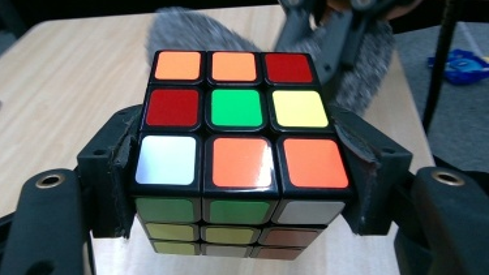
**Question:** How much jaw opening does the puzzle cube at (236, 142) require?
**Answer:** 6.0cm wide.

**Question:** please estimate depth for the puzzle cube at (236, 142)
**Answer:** Approximately 8.6cm.

